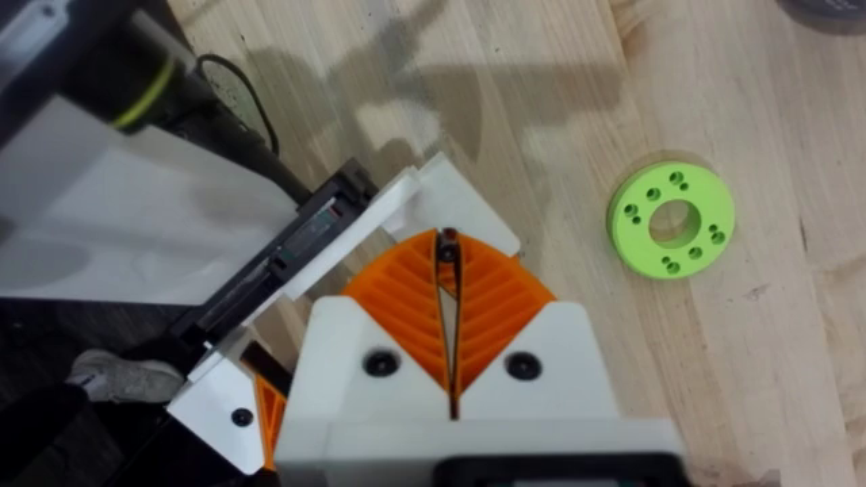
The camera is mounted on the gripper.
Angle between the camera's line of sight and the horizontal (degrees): 72
